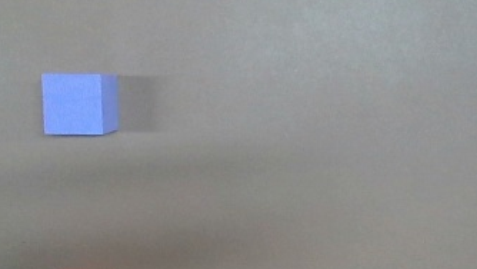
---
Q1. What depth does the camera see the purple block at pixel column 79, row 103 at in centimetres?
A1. 54.7

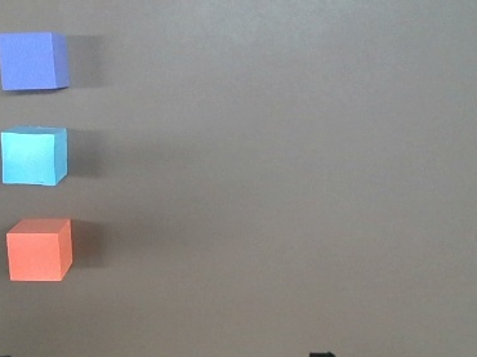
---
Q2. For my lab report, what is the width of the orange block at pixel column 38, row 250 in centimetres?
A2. 7.9

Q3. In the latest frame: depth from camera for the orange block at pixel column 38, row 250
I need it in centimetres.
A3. 59.0

